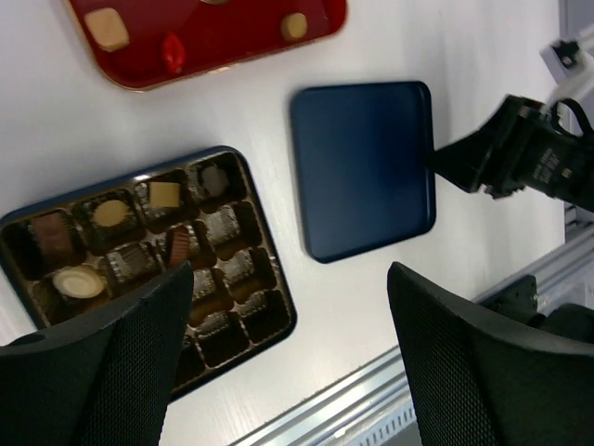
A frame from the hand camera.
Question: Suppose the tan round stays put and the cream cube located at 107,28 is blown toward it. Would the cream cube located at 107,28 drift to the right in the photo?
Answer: yes

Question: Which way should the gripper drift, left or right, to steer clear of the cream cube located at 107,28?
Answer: right

